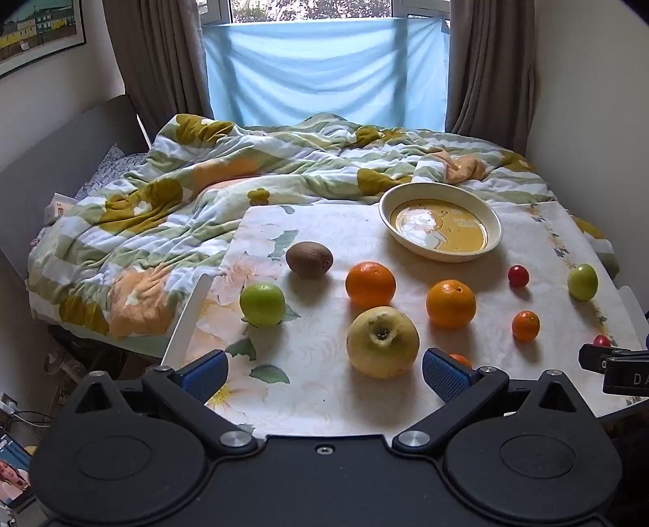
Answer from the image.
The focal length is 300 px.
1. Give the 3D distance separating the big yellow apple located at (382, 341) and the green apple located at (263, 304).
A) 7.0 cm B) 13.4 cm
B)
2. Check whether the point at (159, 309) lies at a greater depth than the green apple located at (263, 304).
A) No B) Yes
B)
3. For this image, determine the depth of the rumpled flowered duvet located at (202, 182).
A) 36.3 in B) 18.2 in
A)
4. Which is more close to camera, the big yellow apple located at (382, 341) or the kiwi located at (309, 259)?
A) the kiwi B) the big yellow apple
B)
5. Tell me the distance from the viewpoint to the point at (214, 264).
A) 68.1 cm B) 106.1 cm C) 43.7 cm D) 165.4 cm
A)
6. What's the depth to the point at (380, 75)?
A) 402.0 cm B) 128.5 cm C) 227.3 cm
B)
